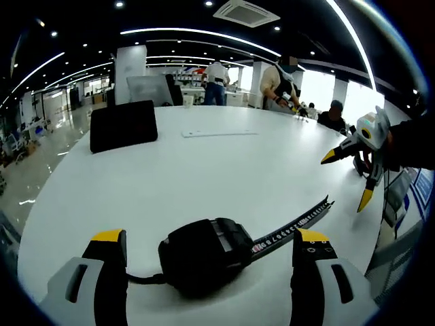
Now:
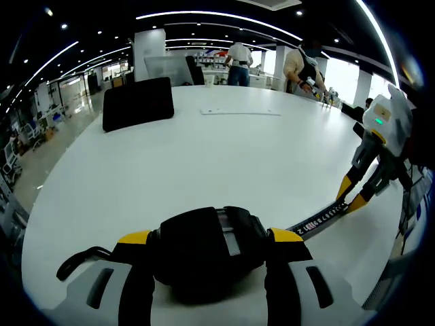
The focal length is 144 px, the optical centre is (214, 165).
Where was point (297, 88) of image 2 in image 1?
[273, 104]
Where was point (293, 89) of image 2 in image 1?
[270, 105]
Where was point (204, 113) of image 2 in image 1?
[186, 135]
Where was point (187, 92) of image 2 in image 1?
[169, 113]
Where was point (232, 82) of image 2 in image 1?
[209, 99]
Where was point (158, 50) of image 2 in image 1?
[138, 67]
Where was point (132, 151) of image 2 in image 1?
[122, 174]
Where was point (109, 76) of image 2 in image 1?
[90, 92]
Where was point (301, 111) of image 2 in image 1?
[278, 127]
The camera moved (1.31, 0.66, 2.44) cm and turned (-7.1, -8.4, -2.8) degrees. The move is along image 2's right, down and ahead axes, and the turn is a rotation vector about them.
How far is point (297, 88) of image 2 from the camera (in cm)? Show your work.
In image 1: (273, 104)
Lens distortion: too large to triangulate
Estimated depth ≈ 109.8 cm
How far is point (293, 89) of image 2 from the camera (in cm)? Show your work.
In image 1: (270, 105)
Lens distortion: too large to triangulate
Estimated depth ≈ 112.5 cm
